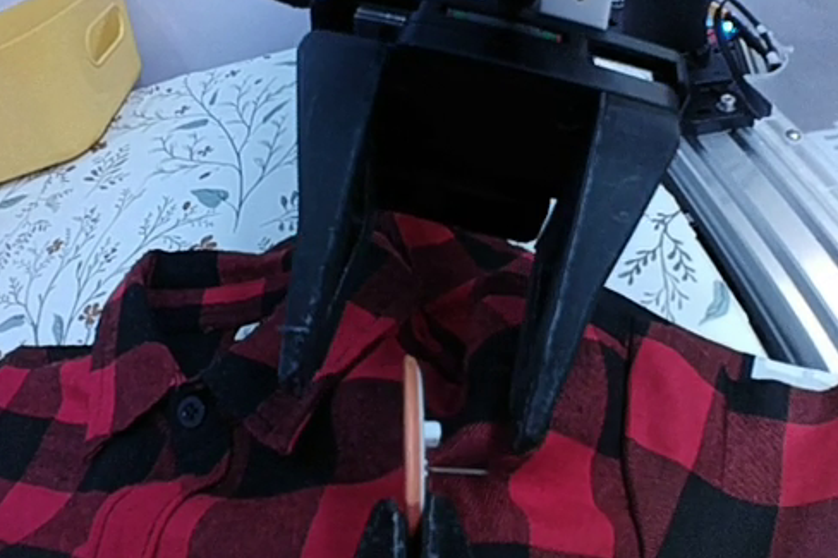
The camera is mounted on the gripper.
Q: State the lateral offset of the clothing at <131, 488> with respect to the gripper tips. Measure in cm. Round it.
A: 9 cm left.
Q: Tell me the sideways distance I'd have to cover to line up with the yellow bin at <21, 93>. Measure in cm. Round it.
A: 30 cm left.
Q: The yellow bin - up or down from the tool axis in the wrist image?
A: Up.
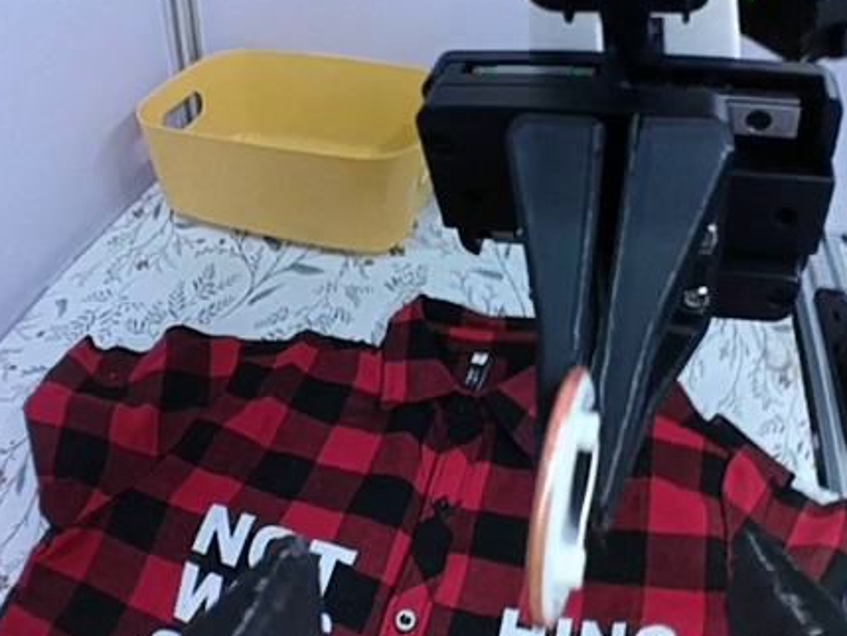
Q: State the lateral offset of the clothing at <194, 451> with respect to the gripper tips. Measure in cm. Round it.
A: 23 cm left.
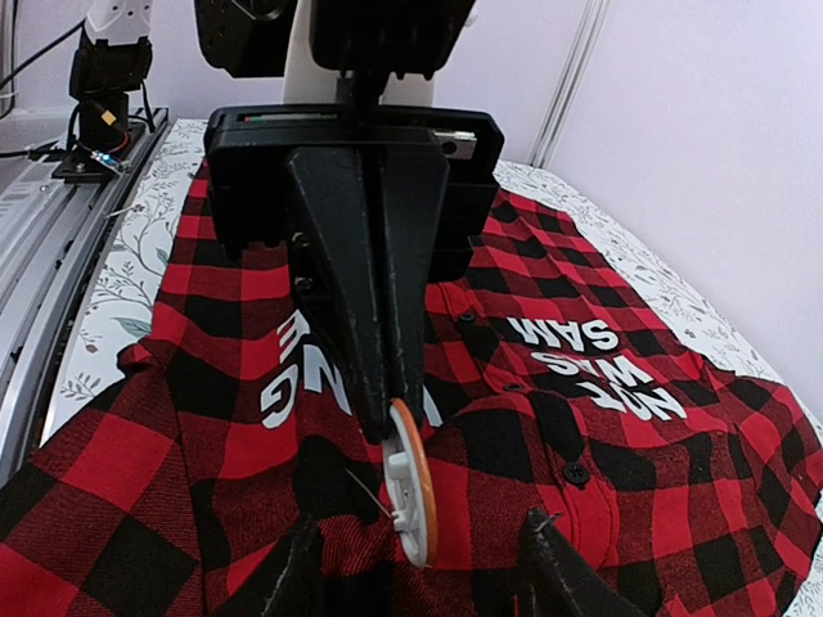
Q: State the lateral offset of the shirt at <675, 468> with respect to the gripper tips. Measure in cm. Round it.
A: 14 cm right.
